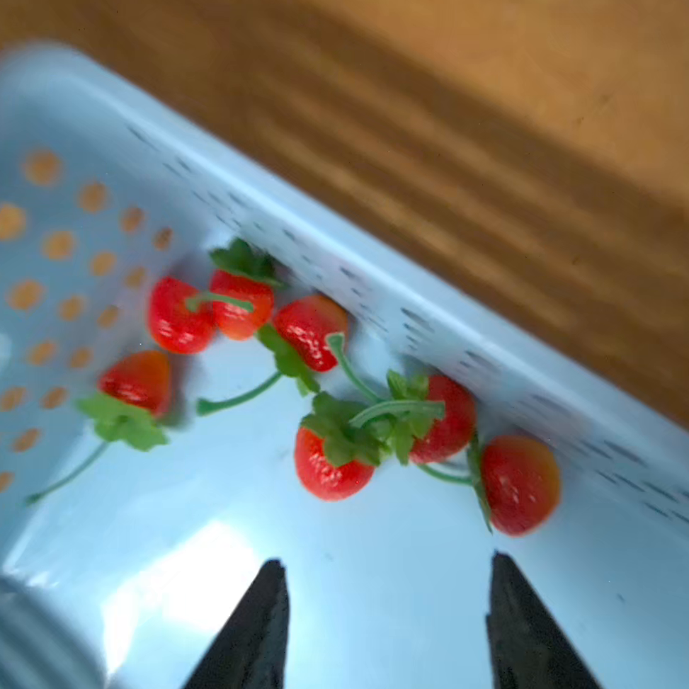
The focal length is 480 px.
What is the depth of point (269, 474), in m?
0.16
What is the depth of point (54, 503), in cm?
16.9
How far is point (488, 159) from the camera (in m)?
0.17
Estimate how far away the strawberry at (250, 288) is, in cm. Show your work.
Actual span ≈ 2.2 cm
Endpoints: (211, 290), (280, 288)
Apparent span = √((280 − 211)² + (290 − 288)²) = 69 px
Distance from the camera = focal length × actual span / apparent span = 480 × 2.2 / 69 = 15.3 cm
